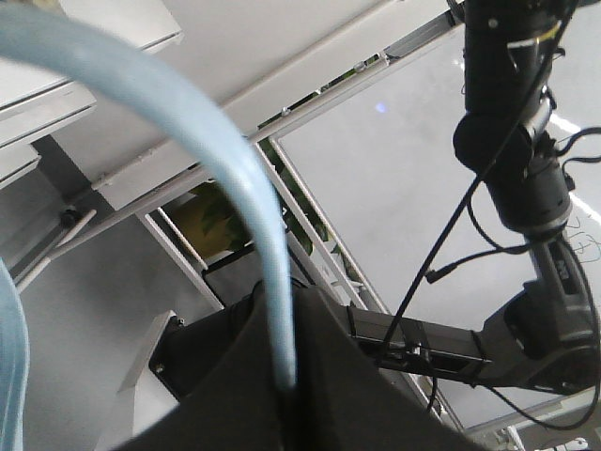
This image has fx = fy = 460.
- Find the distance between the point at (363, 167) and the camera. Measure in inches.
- About 45 inches.
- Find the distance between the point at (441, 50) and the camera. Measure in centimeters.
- About 102 centimeters.
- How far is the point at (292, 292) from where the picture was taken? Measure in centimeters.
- About 11 centimeters.
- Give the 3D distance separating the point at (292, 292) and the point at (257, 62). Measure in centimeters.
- About 131 centimeters.
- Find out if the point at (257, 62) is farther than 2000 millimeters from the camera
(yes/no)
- No.
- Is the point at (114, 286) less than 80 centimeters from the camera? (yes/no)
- No.
